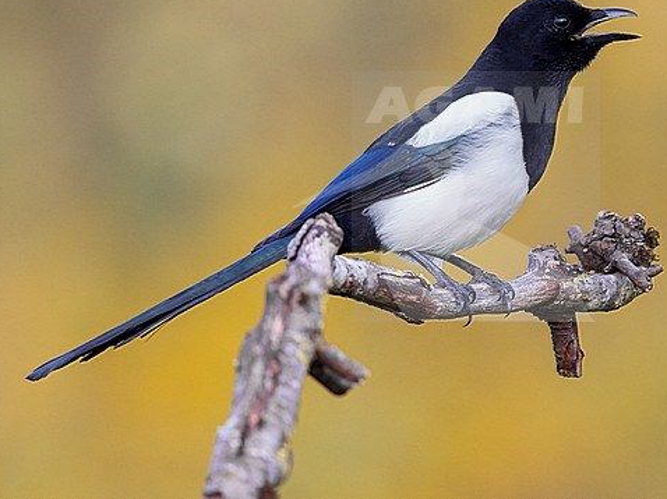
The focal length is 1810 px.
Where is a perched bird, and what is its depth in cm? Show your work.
Pixel: (434, 165)
Opposite edges: (28, 378), (631, 14)
Size in pixels = √((631 - 28)² + (378 - 14)²) = 704 px
Real size ≈ 48.1 cm
Distance = focal length · real size / size in pixels = 1810 · 48.1 / 704 = 123.7 cm
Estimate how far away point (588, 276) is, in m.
1.19
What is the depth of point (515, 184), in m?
1.23
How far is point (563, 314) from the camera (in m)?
1.19
